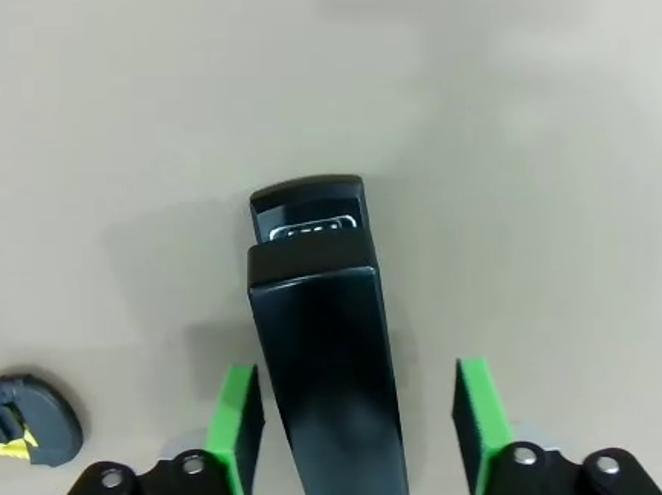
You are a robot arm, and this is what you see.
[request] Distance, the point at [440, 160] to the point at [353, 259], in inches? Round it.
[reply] ~2 in
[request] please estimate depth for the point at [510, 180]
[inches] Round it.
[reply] I'd say 6 in.
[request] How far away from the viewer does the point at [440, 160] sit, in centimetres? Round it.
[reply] Approximately 16 cm.
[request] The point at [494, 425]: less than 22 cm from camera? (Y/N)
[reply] Y
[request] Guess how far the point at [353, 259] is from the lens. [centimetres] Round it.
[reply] The camera is 11 cm from the point at [353, 259].
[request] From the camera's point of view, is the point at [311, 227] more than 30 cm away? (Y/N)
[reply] N
